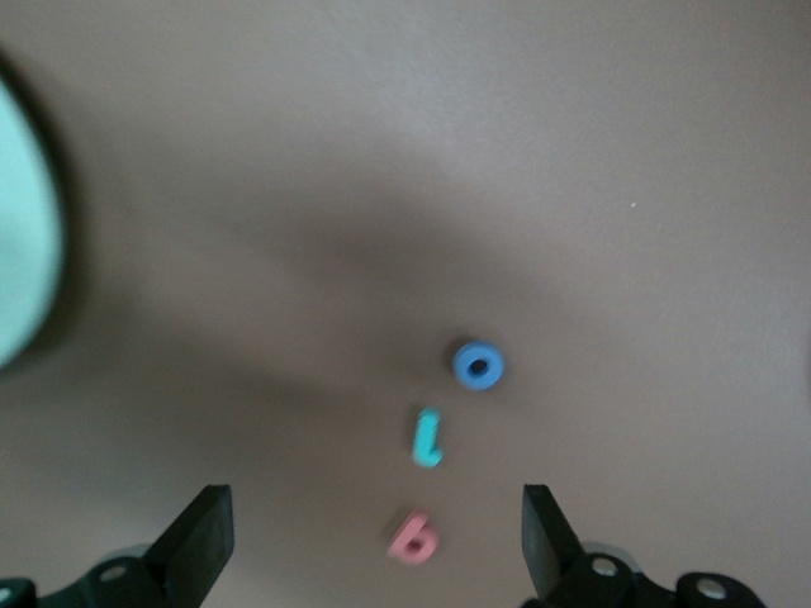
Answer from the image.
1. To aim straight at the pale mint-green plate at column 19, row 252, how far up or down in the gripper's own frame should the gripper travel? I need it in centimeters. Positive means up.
8.3
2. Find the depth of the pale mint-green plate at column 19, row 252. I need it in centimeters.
22.8
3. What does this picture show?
Two black gripper fingers reach in over a plain greyish-brown surface holding a small blue ring, a small teal piece and a small pink piece shaped like a 6, with part of a pale mint-green round object at the left edge.
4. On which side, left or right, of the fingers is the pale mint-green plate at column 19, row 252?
left
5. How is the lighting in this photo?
The lighting is dim and soft, with blurry shadows across the surface.
